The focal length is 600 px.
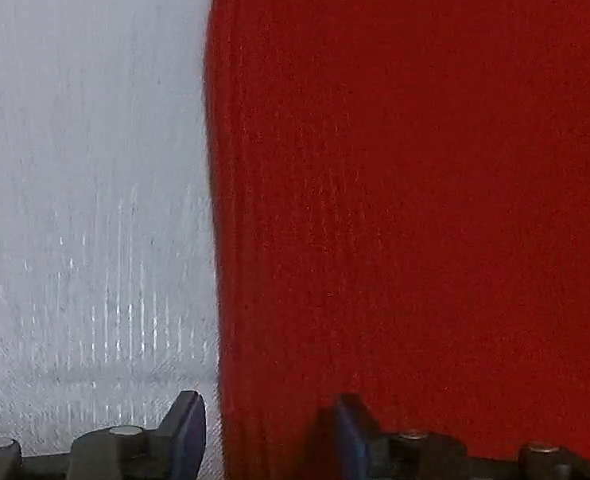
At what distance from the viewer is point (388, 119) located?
9.12 inches

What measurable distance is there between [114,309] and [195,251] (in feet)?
0.126

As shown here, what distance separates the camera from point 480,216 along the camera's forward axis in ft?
0.699

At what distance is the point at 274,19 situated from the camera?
0.246 metres

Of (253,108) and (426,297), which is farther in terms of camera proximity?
(253,108)

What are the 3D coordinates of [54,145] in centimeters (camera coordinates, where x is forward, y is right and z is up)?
(22.7, -9.8, 3.9)

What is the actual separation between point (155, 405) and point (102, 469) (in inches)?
4.90

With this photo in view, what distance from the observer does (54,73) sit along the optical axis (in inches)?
9.35

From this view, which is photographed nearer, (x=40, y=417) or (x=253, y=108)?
(x=40, y=417)

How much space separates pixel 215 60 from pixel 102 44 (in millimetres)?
54

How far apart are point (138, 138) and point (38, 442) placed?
0.126 meters

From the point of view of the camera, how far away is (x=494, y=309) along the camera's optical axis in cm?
19.9

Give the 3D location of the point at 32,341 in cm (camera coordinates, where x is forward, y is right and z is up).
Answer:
(20.2, -9.6, -3.7)

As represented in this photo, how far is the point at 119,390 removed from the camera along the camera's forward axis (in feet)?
0.670

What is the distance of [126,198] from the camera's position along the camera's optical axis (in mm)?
228

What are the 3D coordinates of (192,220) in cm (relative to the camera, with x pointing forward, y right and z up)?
(23.2, -4.0, 0.8)

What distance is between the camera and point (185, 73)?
0.252m

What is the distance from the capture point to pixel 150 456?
0.317 ft

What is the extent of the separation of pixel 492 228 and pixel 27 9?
0.738 feet
